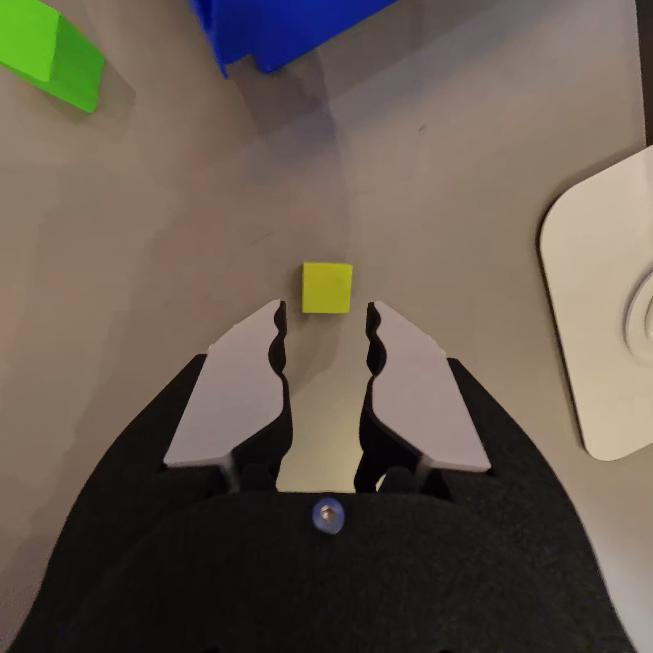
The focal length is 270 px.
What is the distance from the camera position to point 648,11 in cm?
14.5

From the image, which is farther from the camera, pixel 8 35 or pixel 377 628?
pixel 8 35

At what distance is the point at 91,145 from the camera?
13.6cm

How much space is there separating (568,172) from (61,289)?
0.987 ft

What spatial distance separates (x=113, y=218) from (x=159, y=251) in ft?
0.087

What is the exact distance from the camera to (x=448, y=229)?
166mm

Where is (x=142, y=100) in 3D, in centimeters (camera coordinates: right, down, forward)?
(-8.9, -11.0, 13.3)

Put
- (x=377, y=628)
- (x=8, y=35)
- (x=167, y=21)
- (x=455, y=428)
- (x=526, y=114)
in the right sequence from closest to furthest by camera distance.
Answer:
(x=377, y=628) < (x=455, y=428) < (x=8, y=35) < (x=167, y=21) < (x=526, y=114)

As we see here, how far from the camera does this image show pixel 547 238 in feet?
0.558

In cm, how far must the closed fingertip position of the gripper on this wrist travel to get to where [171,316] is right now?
9.5

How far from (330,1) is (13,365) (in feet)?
0.797

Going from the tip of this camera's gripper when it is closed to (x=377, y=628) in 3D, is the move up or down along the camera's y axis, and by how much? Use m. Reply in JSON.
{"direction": "down", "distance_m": 0.052}

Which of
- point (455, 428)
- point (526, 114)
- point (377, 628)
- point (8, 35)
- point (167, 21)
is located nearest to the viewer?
point (377, 628)

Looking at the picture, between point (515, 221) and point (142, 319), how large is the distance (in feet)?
0.766

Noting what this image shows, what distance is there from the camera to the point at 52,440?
0.175 meters

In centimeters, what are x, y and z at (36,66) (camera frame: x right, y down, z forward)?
(-11.2, -10.1, 10.6)

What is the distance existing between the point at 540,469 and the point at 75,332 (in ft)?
0.717

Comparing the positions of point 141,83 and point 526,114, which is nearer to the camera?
point 141,83

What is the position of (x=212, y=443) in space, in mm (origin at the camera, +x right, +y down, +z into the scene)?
(-27, 28, 65)

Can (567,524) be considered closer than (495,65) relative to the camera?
Yes

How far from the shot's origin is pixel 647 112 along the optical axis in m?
0.159

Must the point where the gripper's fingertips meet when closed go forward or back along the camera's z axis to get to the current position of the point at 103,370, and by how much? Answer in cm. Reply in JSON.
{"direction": "forward", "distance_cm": 2.4}

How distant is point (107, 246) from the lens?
149mm

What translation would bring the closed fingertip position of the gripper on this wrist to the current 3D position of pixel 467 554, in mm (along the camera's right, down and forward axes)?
(23, 48, -98)

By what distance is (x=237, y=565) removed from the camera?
4.3cm

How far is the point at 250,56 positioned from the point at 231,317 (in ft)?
0.433

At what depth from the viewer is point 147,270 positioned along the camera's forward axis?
0.154 metres
